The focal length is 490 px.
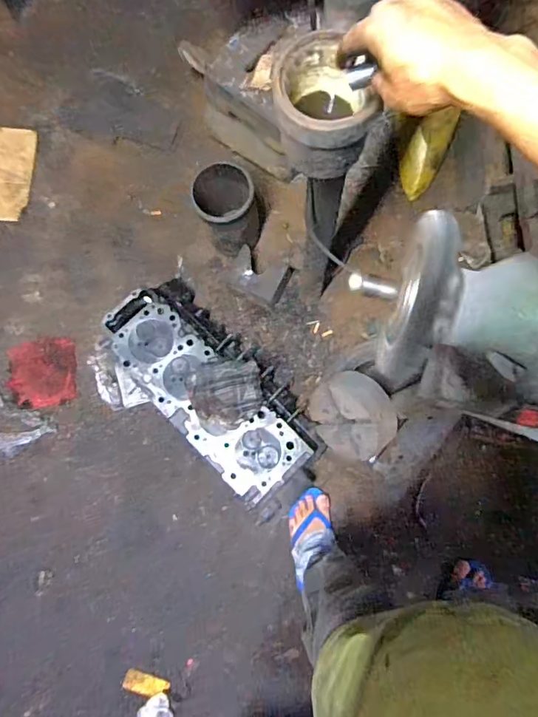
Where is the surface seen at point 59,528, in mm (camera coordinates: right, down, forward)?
(-580, 470, 1367)

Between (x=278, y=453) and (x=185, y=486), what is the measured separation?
12.91 inches

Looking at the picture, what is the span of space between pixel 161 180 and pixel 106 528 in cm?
105.8

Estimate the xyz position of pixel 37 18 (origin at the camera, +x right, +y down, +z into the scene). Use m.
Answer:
(-0.778, -1.141, 1.658)

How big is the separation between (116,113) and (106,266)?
514 millimetres

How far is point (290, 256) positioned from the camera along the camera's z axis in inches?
52.42

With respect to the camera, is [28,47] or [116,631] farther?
[28,47]

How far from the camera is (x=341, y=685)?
526 mm

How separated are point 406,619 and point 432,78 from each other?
1.786 feet

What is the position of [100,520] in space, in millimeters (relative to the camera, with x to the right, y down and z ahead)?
(-469, 451, 1378)

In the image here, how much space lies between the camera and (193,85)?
1.54 metres

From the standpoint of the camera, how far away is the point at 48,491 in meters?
1.38

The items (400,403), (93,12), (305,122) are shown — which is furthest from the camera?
(93,12)

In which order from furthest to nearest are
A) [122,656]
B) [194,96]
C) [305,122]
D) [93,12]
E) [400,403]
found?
[93,12]
[194,96]
[122,656]
[400,403]
[305,122]

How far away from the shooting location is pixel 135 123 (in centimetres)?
158.3

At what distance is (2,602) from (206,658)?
0.58 m

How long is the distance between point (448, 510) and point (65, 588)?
1062 millimetres

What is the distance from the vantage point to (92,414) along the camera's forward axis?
139.5cm

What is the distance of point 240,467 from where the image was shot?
1.18 m

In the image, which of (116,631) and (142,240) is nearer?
(116,631)

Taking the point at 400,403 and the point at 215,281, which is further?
the point at 215,281

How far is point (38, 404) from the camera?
141.8 cm

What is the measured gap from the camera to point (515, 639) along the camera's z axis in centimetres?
40.0
